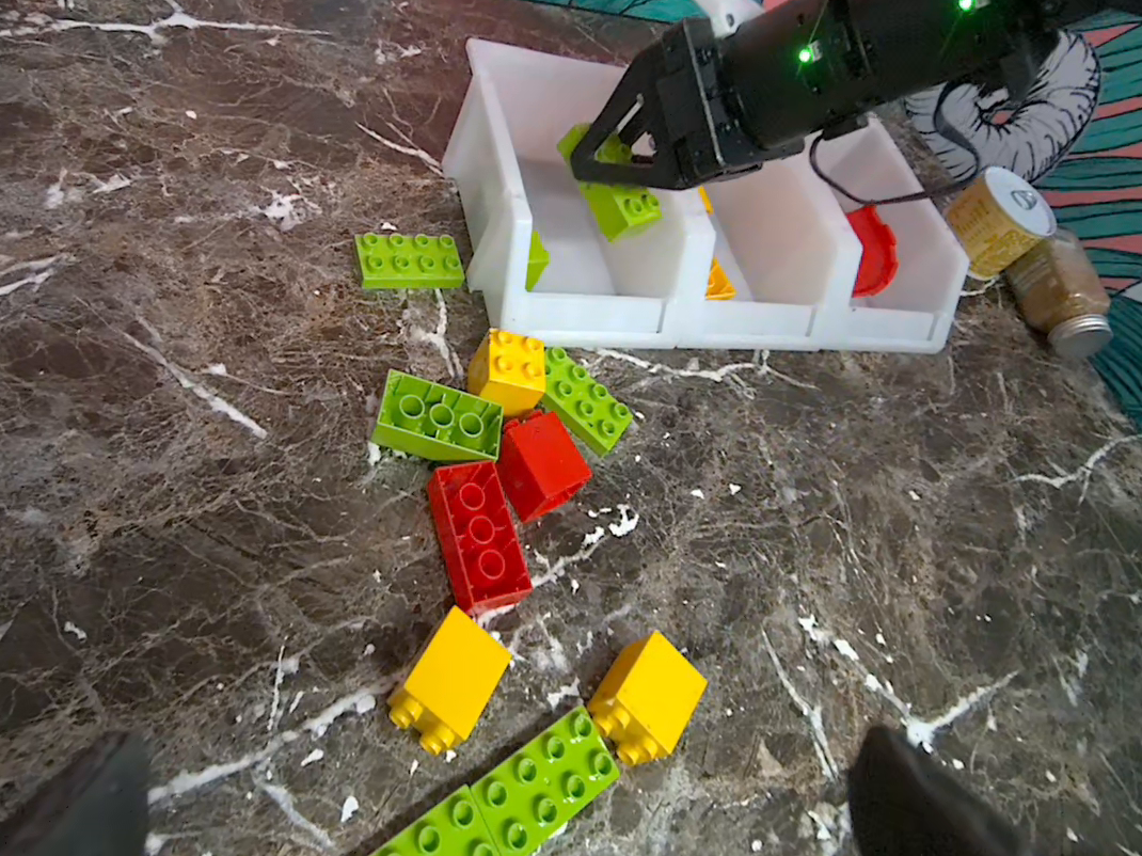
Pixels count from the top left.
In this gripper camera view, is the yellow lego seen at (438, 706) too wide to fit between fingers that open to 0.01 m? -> yes
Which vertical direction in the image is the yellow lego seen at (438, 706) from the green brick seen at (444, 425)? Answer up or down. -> down
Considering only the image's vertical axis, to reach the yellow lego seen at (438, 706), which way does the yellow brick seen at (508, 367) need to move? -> down
